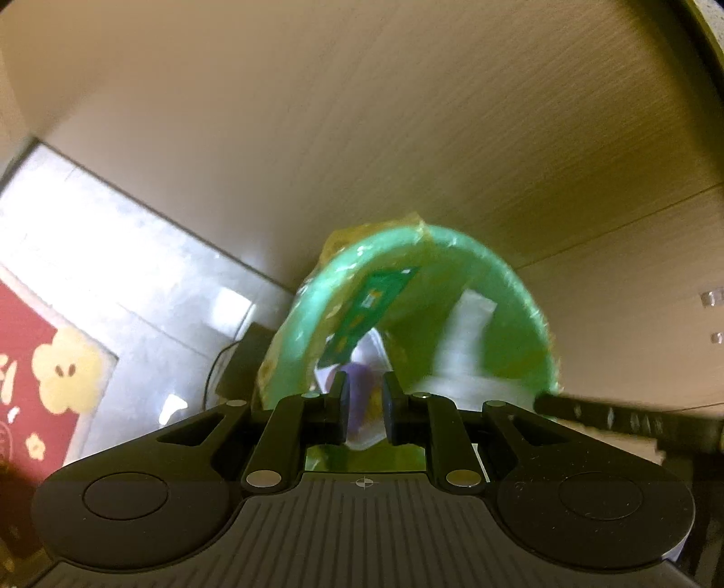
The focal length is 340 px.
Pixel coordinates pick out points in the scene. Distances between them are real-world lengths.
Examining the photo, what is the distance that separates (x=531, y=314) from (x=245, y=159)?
1.153 ft

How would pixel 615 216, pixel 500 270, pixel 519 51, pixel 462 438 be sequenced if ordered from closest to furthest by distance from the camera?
pixel 462 438 < pixel 519 51 < pixel 615 216 < pixel 500 270

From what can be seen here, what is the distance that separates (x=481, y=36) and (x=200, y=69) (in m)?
0.235

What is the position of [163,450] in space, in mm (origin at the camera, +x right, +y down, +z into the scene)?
(-45, 34, 61)

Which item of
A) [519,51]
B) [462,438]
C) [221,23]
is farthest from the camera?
[221,23]

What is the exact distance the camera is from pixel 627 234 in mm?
231

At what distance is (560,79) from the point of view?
15.4 centimetres

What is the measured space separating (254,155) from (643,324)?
1.623 feet

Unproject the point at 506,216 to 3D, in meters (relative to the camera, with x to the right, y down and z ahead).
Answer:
(0.130, -0.074, 0.284)

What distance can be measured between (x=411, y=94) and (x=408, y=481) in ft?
0.776

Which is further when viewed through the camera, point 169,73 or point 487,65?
point 169,73

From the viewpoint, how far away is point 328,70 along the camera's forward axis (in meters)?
0.209

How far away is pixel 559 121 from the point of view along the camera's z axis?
0.593 feet

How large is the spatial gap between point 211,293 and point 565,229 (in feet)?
1.900

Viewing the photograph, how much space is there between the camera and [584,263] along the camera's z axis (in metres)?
0.289

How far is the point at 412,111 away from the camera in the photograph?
8.76 inches

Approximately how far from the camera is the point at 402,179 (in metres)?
0.291

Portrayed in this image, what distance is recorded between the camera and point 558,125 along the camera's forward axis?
0.603 ft

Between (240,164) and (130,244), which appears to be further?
(130,244)

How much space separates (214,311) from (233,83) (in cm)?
44.8

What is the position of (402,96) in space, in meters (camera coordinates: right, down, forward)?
(0.028, -0.146, 0.213)

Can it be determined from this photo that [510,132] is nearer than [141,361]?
Yes

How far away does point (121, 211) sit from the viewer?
0.529 meters
